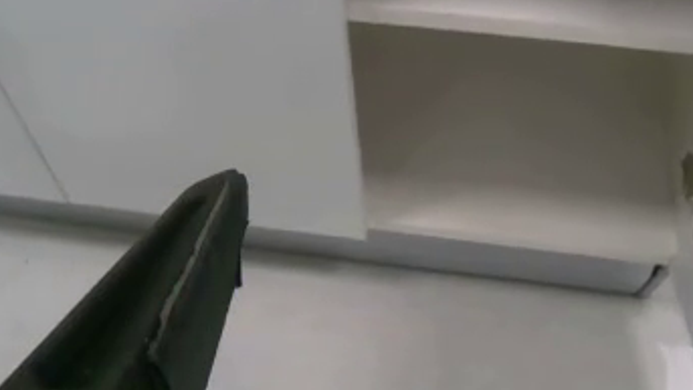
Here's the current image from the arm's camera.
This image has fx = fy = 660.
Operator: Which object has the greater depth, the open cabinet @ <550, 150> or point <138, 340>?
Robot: the open cabinet @ <550, 150>
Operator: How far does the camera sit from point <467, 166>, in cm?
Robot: ~83.4 cm
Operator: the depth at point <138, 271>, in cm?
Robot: ~9.8 cm
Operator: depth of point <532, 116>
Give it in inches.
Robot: ~34.7 in
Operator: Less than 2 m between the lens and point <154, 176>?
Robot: yes
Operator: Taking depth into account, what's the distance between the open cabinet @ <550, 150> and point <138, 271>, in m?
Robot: ~0.798 m
